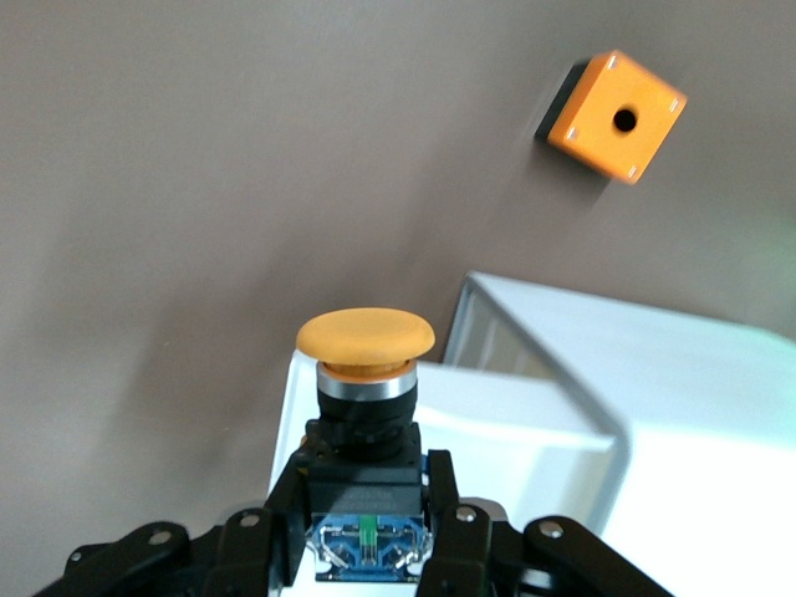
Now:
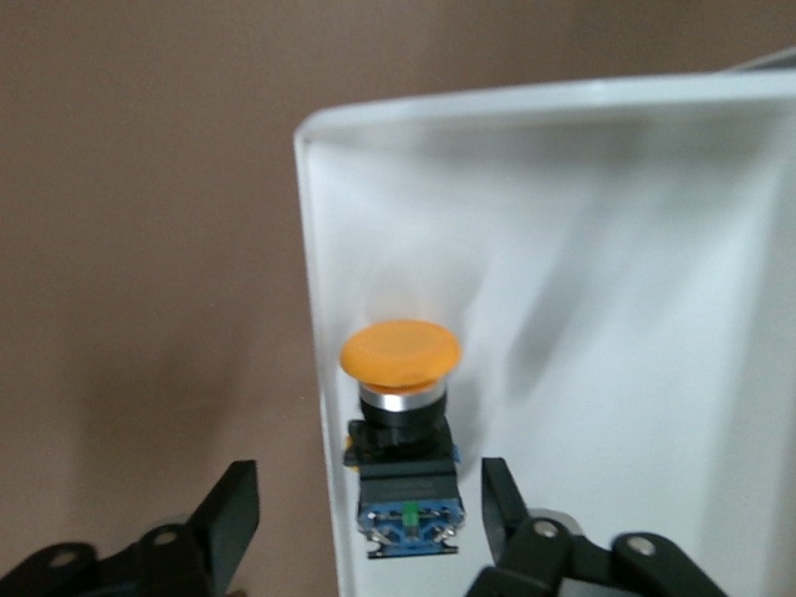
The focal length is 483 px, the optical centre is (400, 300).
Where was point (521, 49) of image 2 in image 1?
[459, 210]
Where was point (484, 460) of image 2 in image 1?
on the gripper
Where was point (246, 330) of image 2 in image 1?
[193, 367]
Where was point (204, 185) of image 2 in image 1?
[185, 250]
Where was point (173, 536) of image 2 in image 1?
on the gripper
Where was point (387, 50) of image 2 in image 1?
[359, 186]
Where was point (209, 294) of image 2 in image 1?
[167, 334]
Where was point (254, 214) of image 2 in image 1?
[222, 281]
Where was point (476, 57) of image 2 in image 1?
[425, 208]
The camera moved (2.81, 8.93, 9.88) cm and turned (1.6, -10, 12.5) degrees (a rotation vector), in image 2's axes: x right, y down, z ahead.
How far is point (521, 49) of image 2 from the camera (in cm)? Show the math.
In image 1: (459, 210)
Lens distortion: small
With the camera's turn undone = (459, 210) rotated by (-1.6, 10, -12.5) degrees = (526, 201)
Parallax in y = 201 - 49 = 152 px
Pixels from centre = 201 - 300 = -99 px
Depth = (focal length · move down - pixels from centre · move ahead) / parallax = (483 · 8.93 - (-99) · 9.88) / 152 = (4313.19 - (-978.12)) / 152 = 5291.31 / 152 = 34.8 cm
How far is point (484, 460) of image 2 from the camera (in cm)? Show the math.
In image 1: it moves with the camera, so can't triangulate
Depth ≈ 14.9 cm
